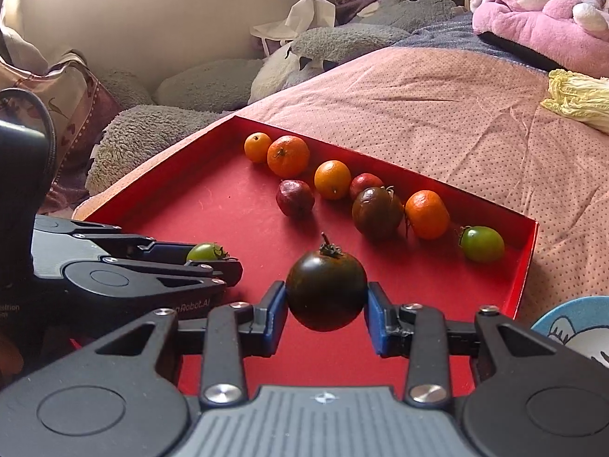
<question>hey, quick one: if someone slid the napa cabbage over to the dark purple tomato seen at (327, 291), would it be getting closer to the camera or farther from it?</question>
<answer>Closer</answer>
<question>Horizontally in the photo, is the path from the dark purple tomato seen at (327, 291) to the napa cabbage to the right or to the left?</question>
<answer>Right</answer>
<question>To head to the napa cabbage, should the dark purple tomato seen at (327, 291) move down or up in the image?</question>
<answer>Up</answer>
<question>Is the dark purple tomato seen at (327, 291) too wide to fit between the fingers when they open to 5 cm? Answer yes or no.</question>
<answer>No</answer>
